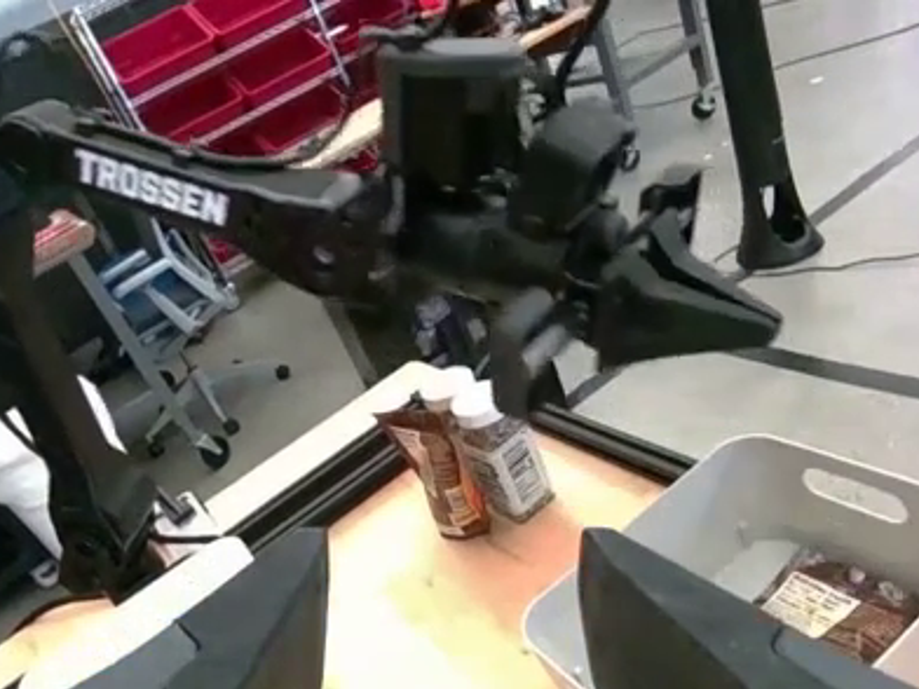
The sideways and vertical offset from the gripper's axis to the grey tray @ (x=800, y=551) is 0.244 m to the right and 0.177 m down.
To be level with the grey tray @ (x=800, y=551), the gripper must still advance 0.306 m.
